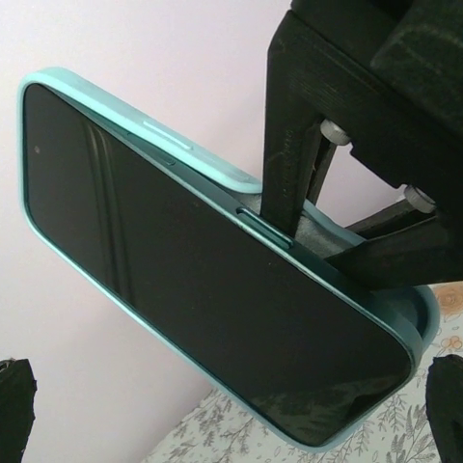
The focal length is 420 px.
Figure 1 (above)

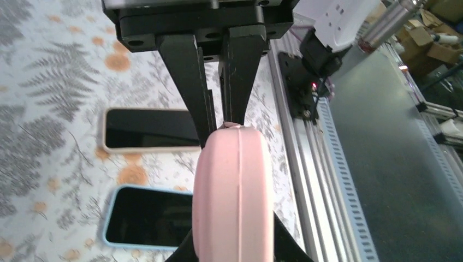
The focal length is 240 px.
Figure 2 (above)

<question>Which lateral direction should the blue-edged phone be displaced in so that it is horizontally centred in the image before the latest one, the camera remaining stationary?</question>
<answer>left</answer>
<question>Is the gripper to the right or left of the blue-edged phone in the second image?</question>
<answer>right</answer>
